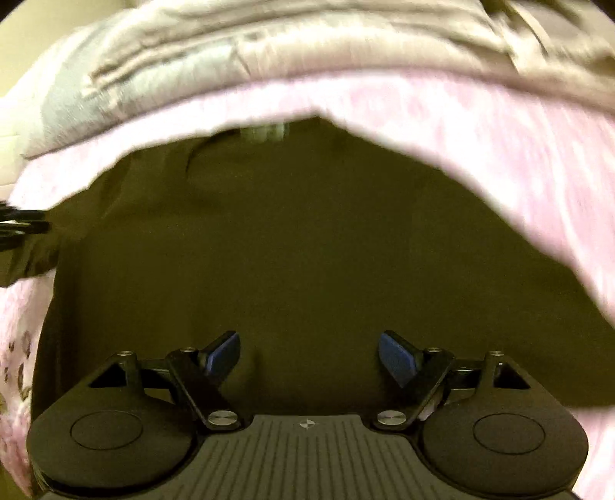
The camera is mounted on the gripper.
is there a dark shirt here
yes
Find which of pixel (408,258) and pixel (161,365) lies farther from the camera.
pixel (408,258)
